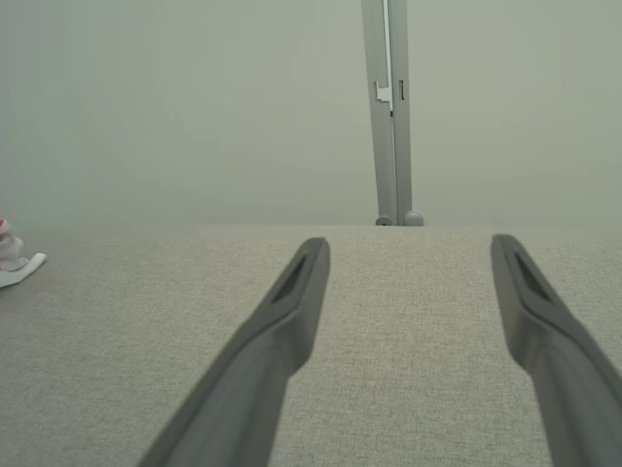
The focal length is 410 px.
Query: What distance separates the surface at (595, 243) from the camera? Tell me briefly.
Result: Around 38.8 cm.
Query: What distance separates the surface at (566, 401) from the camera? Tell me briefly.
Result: Around 6.0 cm.
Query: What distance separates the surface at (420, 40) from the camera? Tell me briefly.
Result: Around 66.9 cm.
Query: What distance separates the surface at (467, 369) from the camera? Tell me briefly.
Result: Around 26.6 cm.
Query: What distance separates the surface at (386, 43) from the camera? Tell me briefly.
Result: Around 68.6 cm.
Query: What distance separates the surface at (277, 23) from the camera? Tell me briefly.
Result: Around 72.7 cm.
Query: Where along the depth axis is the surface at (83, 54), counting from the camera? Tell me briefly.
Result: 86.9 cm or so.
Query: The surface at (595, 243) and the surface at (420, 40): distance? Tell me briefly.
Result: About 46.0 cm, straight-line.
